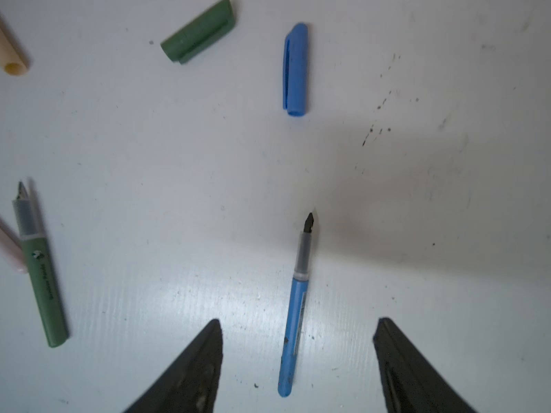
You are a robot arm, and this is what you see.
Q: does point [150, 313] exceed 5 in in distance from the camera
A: Yep.
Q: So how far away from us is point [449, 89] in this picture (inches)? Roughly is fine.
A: 6 in.
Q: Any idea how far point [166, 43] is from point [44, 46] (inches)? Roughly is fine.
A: 4 in.
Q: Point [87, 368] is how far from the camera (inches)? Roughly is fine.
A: 8 in.
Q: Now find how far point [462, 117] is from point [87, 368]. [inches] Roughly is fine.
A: 13 in.
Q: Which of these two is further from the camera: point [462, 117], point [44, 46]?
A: Point [44, 46].
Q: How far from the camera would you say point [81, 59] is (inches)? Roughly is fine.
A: 8 in.
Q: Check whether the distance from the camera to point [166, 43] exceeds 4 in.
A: Yep.
